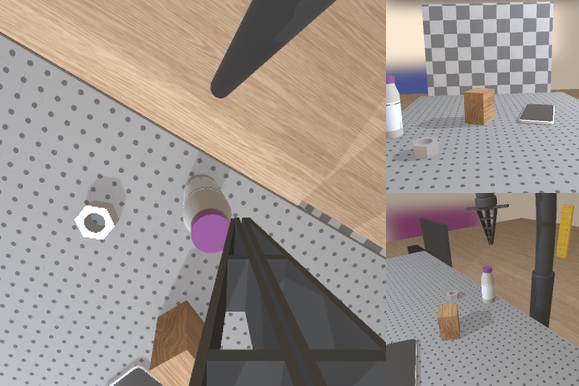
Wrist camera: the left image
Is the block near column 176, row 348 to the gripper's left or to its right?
left
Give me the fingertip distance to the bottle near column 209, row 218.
2.7 inches
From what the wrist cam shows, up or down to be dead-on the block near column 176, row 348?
down
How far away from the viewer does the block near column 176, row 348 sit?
9.8 inches
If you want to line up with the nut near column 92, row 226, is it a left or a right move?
left
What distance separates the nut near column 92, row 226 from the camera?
10.6 inches
